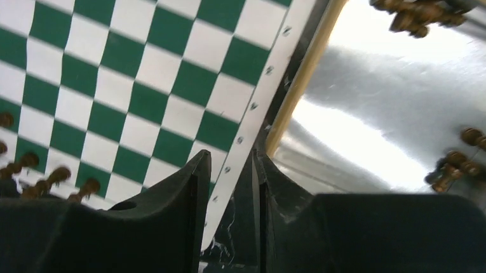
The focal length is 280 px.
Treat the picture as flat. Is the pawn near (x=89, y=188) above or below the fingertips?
The pawn near (x=89, y=188) appears below the fingertips in the picture.
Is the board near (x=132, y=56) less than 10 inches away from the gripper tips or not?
Yes.
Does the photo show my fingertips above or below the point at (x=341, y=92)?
The fingertips appear below the point at (x=341, y=92) in the photo.
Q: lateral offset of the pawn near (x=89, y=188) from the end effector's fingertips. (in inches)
Maybe 6.3 inches left.
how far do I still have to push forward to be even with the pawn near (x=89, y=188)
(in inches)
That'd be 2.2 inches.
